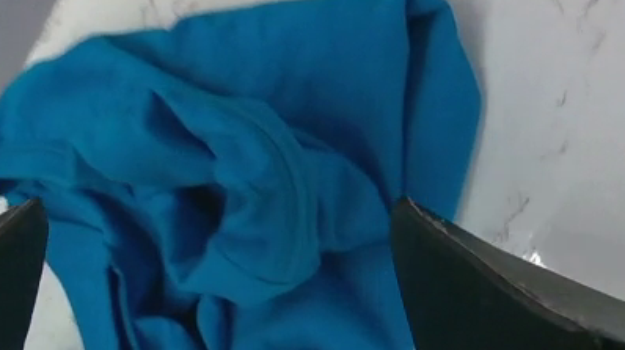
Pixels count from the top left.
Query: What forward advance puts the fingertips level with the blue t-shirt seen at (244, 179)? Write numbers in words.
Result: Four centimetres
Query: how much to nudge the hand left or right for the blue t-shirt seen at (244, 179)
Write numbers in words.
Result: Right by one centimetre
